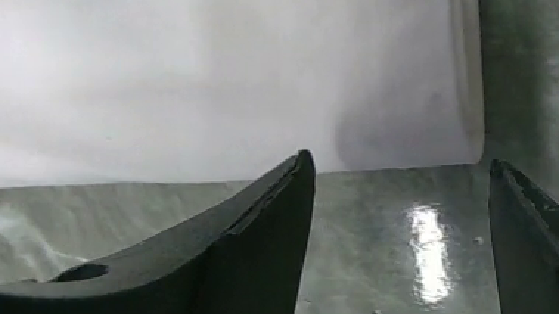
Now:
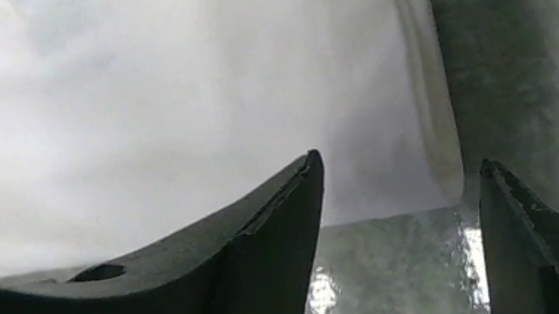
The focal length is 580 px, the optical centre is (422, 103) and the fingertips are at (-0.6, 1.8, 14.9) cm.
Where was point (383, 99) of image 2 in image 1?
[422, 53]
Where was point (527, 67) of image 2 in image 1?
[558, 42]
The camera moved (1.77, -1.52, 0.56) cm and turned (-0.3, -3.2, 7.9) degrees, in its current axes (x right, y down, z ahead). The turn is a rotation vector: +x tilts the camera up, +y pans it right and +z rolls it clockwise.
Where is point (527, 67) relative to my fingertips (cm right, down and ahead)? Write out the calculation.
Match in image 1: (558, 42)
Lens distortion: small
With the camera's turn undone = (558, 42) rotated by (0.3, 3.2, -7.9) degrees = (583, 17)
Shift in x = 583 - 527 = 56 px
Pixels from centre = 583 - 422 = 161 px
Depth = (focal length * move right - pixels from centre * move ahead) / shift = (580 * 1.77 - 161 * 0.56) / 56 = (1026.6 - 90.16) / 56 = 936.44 / 56 = 16.7 cm
Right of the camera = (x - centre x) * depth / focal length = (527 - 422) * 16.7 / 580 = 3.0 cm
Down from the camera = (y - centre y) * depth / focal length = (67 - 103) * 16.7 / 580 = -1.0 cm
Offset = (right, down, depth) - fingertips = (3.0, -1.0, 16.7) - (-0.6, 1.8, 14.9) = (3.6, -2.8, 1.8) cm
Between the fingers? no
